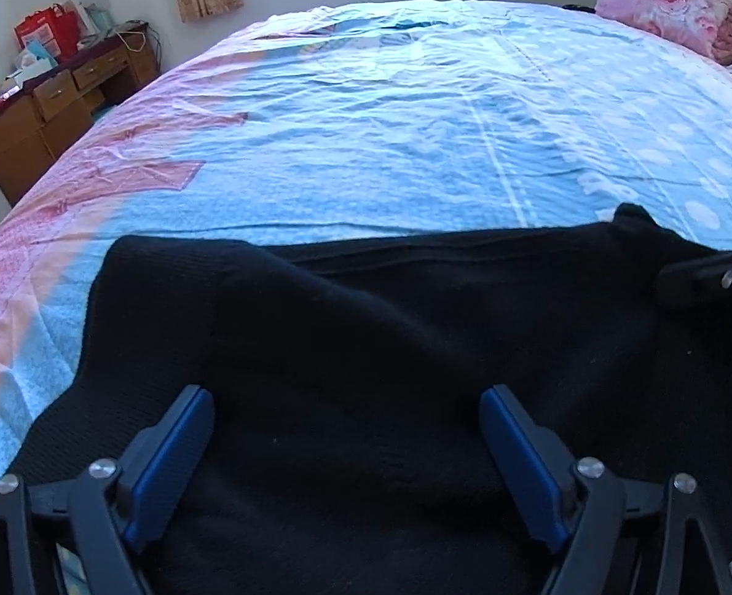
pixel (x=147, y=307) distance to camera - 11.2 centimetres
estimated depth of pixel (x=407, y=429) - 10.2 centimetres
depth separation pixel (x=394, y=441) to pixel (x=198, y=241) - 2.8 centimetres
